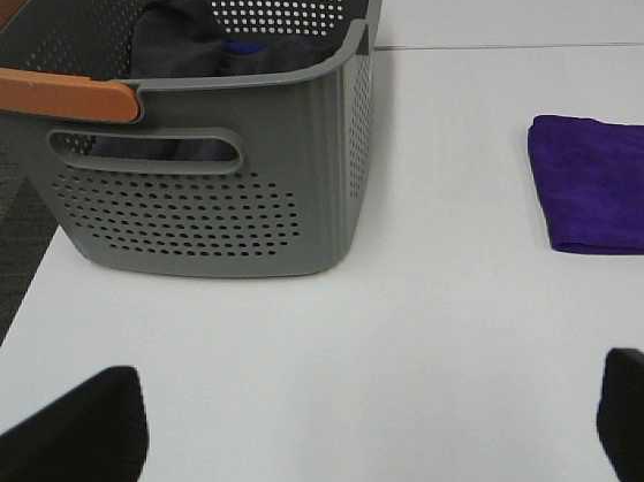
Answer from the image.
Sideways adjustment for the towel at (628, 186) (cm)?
Right 22.1 cm.
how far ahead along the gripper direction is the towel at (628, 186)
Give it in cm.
35.5 cm.
